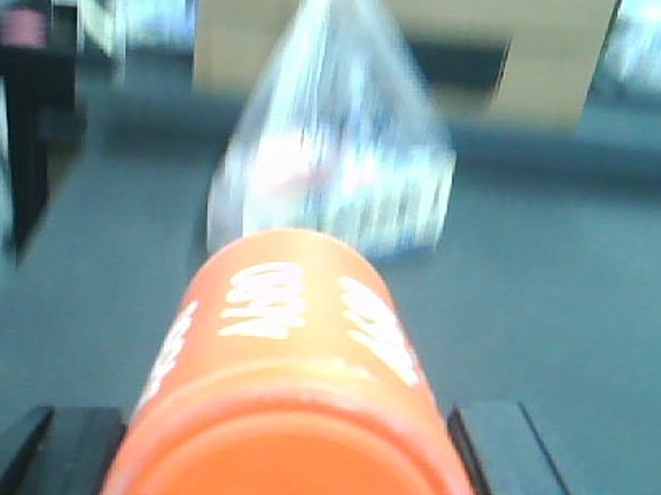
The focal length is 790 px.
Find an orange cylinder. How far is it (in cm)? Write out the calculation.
Location: (288, 412)
Edges: (124, 439), (451, 439)
Span in the image = 451 - 124 = 327 px
Physical span: about 3.6 cm
Distance from the camera = focal length * physical span / span in the image = 790 * 3.6 / 327 = 8.7 cm
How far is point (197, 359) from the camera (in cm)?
9.7
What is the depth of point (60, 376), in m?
0.592
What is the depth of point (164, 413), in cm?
8.6
